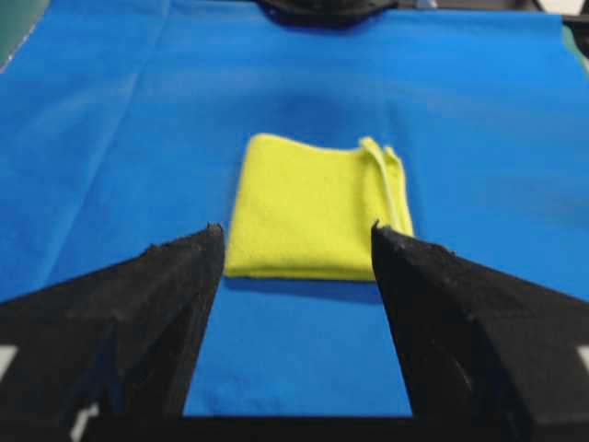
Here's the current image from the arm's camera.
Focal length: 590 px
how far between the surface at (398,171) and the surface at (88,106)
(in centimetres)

It comes to 33.2 cm.

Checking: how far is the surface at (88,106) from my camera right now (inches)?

24.4 in.

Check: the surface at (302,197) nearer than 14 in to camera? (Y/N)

N

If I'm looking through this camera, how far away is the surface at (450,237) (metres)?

Depth: 0.490 m.

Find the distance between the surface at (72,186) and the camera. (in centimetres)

About 52.5 cm.

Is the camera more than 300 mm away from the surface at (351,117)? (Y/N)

Y

